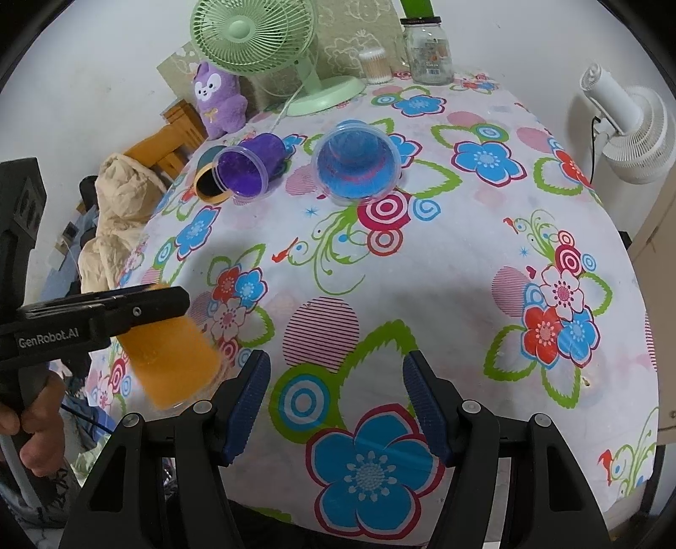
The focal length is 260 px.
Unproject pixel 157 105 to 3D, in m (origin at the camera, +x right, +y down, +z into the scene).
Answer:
(-0.531, -0.547, 0.487)

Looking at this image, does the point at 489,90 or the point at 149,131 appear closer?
the point at 489,90

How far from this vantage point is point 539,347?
0.419 feet

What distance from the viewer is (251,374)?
92mm

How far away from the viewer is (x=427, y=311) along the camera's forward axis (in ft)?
0.551

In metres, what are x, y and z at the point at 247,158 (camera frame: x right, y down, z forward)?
(-0.122, -0.181, 0.315)

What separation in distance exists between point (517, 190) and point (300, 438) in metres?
0.274

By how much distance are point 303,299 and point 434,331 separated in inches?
4.03

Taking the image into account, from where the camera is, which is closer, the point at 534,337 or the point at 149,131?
the point at 534,337

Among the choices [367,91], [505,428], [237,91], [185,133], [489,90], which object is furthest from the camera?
[185,133]

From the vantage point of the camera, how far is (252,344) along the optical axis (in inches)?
7.91

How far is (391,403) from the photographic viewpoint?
0.482 feet

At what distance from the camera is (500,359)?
13.5 cm

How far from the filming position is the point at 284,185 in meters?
0.295

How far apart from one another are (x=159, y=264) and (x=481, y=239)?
0.403 m

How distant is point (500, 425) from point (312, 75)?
568 millimetres

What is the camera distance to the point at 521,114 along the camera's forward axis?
0.788ft

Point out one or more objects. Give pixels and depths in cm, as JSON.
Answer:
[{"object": "orange cup", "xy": [169, 358], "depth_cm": 13.6}]
